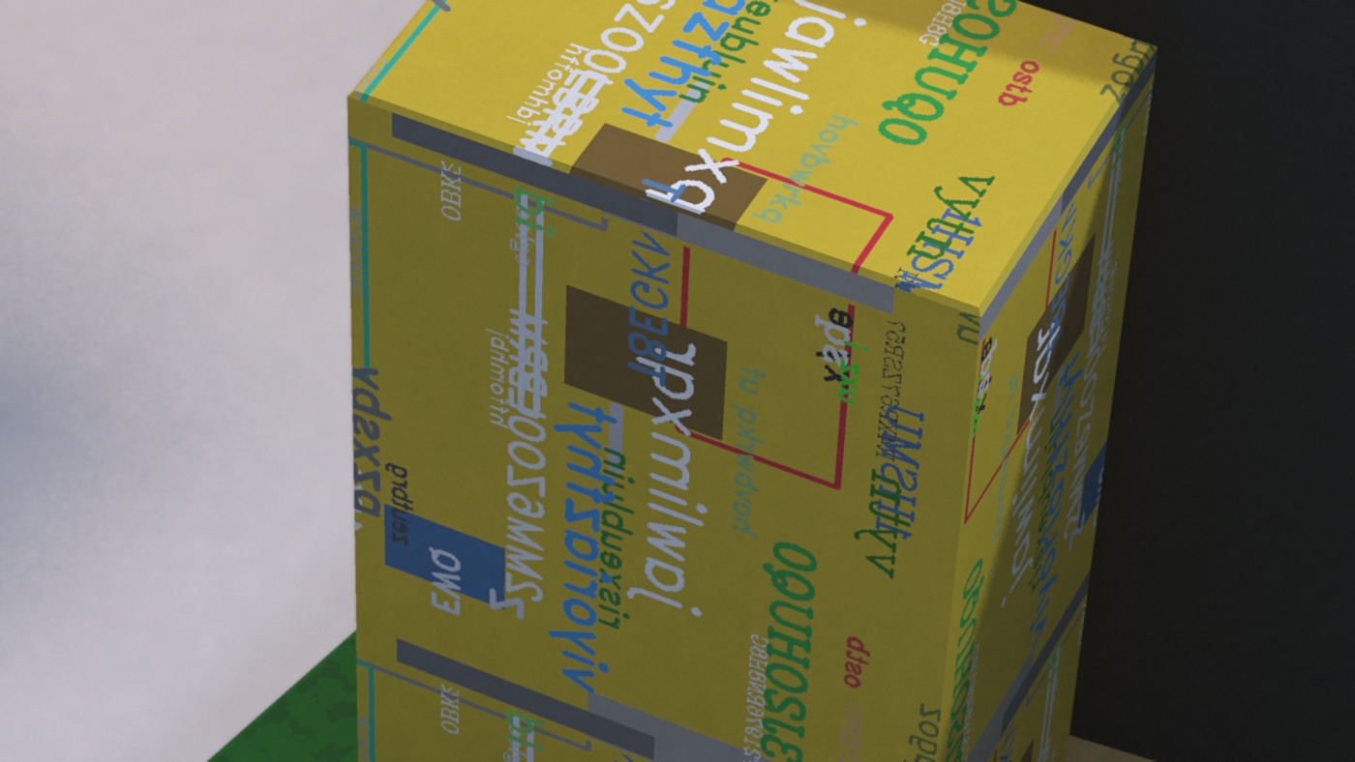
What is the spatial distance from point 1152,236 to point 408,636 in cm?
12.5

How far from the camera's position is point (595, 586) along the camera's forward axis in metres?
0.72

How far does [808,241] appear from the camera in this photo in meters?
0.66

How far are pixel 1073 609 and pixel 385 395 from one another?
117 millimetres

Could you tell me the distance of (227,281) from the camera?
2048 mm

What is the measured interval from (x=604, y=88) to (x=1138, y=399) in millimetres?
123

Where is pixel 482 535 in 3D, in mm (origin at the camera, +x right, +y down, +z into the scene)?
(-28, 22, 727)

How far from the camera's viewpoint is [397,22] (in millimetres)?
2168

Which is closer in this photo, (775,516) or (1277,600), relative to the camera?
(775,516)

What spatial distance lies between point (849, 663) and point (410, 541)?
0.07 meters

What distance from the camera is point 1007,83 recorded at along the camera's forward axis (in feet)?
2.25

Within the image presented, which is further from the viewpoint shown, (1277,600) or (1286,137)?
(1277,600)

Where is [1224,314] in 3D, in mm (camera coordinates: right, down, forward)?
(81, -10, 749)

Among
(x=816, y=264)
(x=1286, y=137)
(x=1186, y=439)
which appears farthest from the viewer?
(x=1186, y=439)

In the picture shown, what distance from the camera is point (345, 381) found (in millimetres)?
2008

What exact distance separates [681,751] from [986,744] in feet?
0.15

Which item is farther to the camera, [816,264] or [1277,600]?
[1277,600]

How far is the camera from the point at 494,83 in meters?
0.68

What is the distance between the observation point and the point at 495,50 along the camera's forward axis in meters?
0.69

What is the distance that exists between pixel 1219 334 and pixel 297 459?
4.086 ft

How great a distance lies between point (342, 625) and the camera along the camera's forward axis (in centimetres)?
191.3

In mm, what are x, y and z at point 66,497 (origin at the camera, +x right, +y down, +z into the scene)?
(-236, 45, 1957)

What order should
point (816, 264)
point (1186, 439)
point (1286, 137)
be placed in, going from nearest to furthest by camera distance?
point (816, 264) → point (1286, 137) → point (1186, 439)
